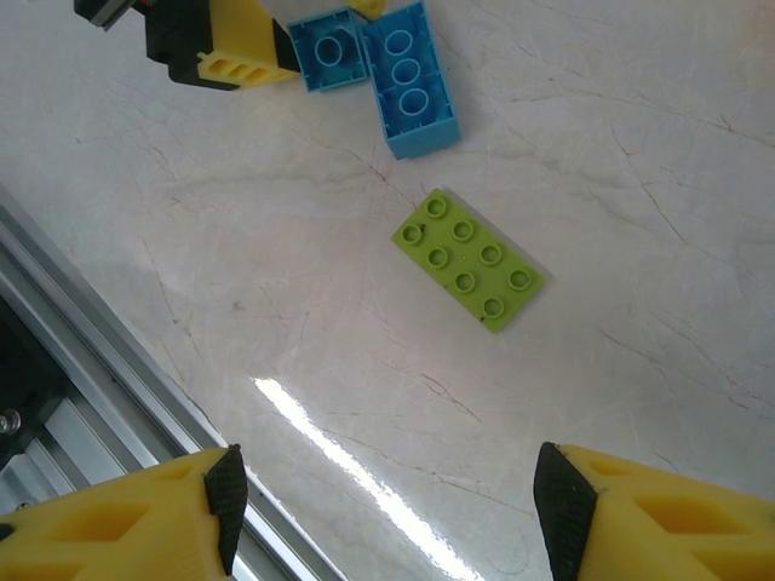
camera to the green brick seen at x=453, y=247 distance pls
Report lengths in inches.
Approximately 8.2 in
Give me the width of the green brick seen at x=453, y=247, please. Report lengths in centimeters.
Approximately 3.2 cm
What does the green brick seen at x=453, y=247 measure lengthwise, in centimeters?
Approximately 6.3 cm
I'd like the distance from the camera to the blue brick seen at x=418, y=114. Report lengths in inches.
Approximately 8.3 in
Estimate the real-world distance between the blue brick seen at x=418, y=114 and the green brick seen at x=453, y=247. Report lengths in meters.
Approximately 0.061 m
